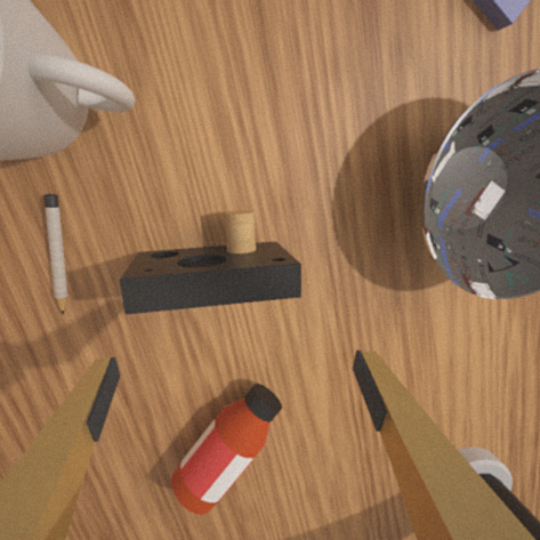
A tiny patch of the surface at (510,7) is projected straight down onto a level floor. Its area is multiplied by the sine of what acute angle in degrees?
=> Roughly 90°
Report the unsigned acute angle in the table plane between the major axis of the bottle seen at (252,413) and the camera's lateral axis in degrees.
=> Roughly 53°
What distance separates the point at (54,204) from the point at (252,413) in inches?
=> Roughly 8.4 inches
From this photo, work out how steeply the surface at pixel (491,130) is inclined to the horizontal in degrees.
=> Roughly 46°
